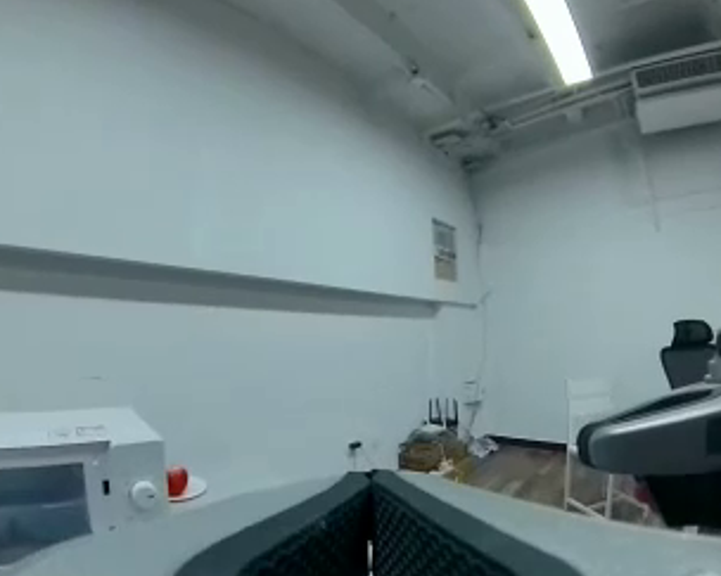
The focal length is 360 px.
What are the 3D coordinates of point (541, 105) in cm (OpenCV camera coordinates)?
(161.6, -165.6, 281.8)

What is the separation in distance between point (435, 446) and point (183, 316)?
200.0cm

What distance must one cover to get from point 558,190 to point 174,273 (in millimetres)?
3393

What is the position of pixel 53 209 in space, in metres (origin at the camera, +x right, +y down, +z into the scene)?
(-1.202, -0.314, 1.148)

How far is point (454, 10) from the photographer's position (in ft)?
6.817

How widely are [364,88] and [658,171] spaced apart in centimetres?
270.1

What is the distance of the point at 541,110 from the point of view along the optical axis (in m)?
2.798

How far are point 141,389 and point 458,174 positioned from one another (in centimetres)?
341.1

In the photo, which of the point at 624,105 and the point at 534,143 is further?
the point at 534,143

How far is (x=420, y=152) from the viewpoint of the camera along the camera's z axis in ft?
10.207

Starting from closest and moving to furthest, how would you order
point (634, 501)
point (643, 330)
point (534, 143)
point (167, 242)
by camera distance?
point (167, 242) < point (634, 501) < point (643, 330) < point (534, 143)

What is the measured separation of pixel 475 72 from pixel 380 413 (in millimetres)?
2856

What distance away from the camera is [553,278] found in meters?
3.166

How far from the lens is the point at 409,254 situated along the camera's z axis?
2.797 metres

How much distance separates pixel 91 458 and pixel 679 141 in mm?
4184

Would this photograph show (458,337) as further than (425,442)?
Yes

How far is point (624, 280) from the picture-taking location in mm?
2724

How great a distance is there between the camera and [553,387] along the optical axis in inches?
118.61

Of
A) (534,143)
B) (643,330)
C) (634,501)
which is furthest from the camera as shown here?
(534,143)

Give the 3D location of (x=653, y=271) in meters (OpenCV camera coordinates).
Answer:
(2.526, -0.160, 2.572)

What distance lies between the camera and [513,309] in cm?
339.5

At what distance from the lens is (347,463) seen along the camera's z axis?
7.520 feet

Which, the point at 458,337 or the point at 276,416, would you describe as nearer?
the point at 276,416
